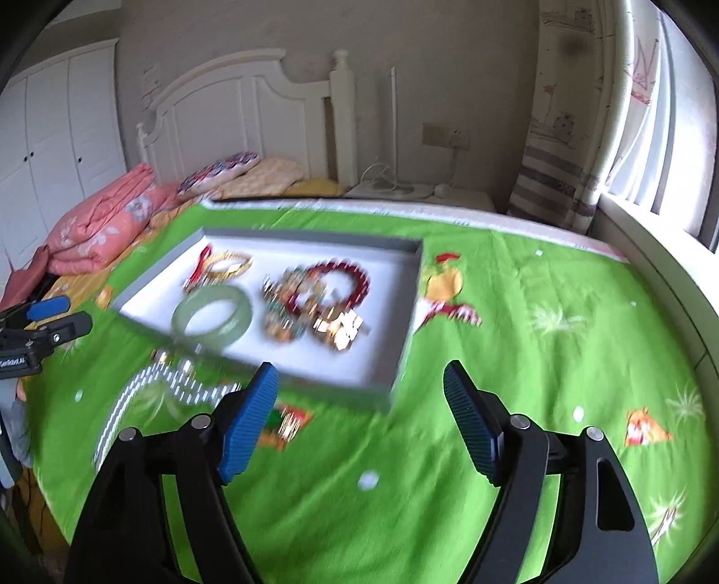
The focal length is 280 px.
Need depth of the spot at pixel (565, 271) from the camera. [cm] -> 27.1 cm.
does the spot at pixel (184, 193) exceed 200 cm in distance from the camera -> No.
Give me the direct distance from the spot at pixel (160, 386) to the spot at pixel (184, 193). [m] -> 0.996 m.
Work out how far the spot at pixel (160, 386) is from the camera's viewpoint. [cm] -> 16.8 cm.
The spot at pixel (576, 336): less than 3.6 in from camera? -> No.
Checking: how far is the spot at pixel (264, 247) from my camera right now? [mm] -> 311 mm.
